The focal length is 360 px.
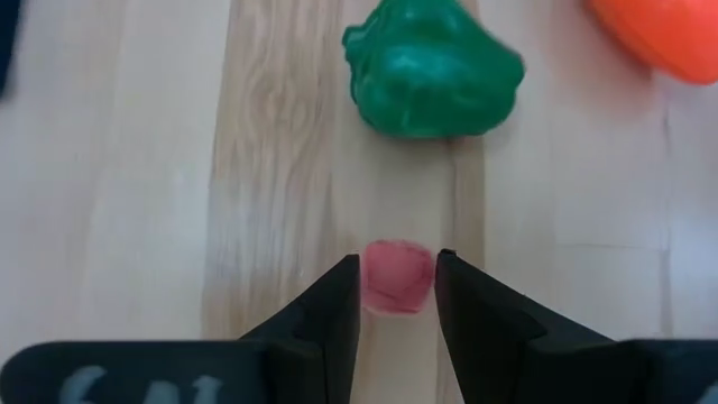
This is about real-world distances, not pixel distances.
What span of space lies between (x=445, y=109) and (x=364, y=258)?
0.06m

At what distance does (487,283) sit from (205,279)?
103 millimetres

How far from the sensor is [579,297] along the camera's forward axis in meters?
0.14

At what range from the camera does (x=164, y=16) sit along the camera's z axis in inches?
5.91

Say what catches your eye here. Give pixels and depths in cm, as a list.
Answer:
- tiny red berry [395,275]: 12.8 cm
- dark green vegetable [432,69]: 10.4 cm

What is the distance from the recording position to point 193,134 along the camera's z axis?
144mm

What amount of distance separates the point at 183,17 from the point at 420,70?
4.32 inches

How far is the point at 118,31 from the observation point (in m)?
0.15

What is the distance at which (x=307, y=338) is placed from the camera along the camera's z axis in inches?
2.33

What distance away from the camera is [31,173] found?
141 millimetres

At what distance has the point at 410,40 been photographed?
0.344 feet

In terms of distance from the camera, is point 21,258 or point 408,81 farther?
point 21,258

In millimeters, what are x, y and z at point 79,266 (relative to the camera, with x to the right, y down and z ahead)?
(-107, 23, 136)

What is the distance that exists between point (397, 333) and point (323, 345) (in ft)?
0.27

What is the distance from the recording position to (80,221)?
138 millimetres

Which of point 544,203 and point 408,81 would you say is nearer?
point 408,81

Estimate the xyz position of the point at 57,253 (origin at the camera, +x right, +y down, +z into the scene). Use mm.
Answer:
(-116, 18, 137)

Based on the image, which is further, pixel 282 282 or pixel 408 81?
pixel 282 282
